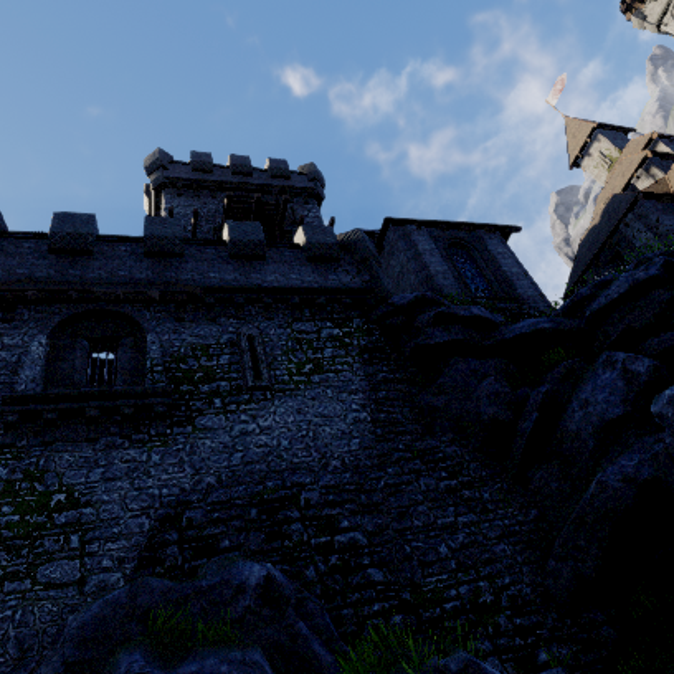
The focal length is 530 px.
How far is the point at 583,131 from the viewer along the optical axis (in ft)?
144

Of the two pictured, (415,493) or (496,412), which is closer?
(415,493)

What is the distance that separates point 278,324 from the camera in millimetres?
18543

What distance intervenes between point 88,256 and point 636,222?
2453 centimetres

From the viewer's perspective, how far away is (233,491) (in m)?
13.7

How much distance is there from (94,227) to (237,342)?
678 cm

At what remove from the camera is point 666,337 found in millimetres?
15756

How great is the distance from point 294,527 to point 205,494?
8.10 feet

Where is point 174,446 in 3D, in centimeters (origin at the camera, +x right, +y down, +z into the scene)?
(-441, 295, 1451)

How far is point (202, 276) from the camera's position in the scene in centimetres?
1873

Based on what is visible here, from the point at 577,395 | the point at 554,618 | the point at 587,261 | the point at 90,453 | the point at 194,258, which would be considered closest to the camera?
the point at 554,618

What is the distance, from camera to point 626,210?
84.3 feet

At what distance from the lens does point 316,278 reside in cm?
2013

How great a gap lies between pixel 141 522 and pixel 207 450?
97.3 inches

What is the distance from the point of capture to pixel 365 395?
17.3 metres

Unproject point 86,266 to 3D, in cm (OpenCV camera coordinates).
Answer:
(-842, -240, 1776)

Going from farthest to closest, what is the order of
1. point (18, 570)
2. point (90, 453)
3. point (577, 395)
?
point (577, 395) > point (90, 453) > point (18, 570)

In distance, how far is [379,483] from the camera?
14.8 m

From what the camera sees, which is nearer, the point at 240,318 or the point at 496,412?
the point at 496,412

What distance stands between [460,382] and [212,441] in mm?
8050

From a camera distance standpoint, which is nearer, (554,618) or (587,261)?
(554,618)

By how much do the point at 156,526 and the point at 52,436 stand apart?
3599 millimetres

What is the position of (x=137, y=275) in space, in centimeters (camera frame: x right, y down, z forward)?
(-680, -215, 1804)
